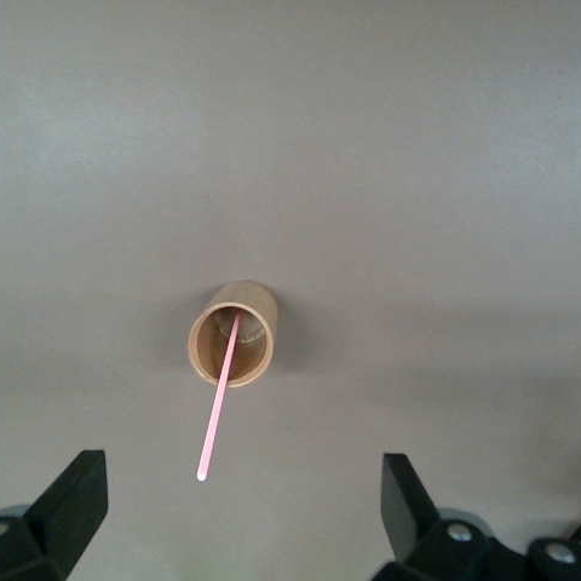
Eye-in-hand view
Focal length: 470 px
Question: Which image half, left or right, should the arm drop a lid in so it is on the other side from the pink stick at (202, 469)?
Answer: right

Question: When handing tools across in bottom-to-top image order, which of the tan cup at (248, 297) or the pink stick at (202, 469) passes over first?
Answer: the pink stick

